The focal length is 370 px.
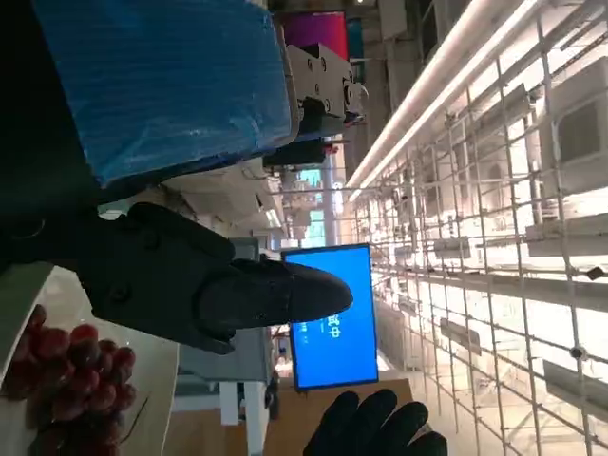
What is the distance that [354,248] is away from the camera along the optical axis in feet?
4.707

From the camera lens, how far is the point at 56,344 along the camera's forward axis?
22.9cm

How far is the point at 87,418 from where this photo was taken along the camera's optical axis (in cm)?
25.6

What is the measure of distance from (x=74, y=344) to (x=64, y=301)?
6.5 centimetres

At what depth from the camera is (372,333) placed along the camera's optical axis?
145.5 cm

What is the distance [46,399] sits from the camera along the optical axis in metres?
0.245

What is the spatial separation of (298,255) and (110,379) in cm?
117.3

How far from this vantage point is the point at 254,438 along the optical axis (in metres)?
1.158

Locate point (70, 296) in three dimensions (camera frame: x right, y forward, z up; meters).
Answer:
(-0.188, 0.300, -0.054)

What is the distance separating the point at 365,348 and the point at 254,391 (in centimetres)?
49.6

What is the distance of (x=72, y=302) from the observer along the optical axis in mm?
301

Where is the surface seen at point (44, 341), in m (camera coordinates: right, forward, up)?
(-0.158, 0.226, -0.068)

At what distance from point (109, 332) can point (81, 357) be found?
11.9 cm

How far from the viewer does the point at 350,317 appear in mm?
1450

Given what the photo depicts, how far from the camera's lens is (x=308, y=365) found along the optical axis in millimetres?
1440

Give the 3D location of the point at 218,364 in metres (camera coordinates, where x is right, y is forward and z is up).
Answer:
(-0.252, 1.104, -0.398)
